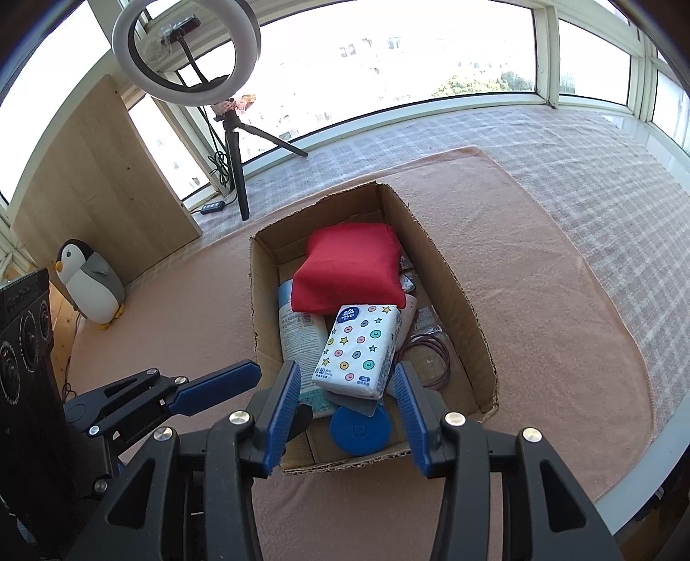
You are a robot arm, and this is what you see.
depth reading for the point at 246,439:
7.2cm
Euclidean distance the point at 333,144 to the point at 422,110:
21.7cm
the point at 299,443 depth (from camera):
20.8cm
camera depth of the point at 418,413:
8.3cm
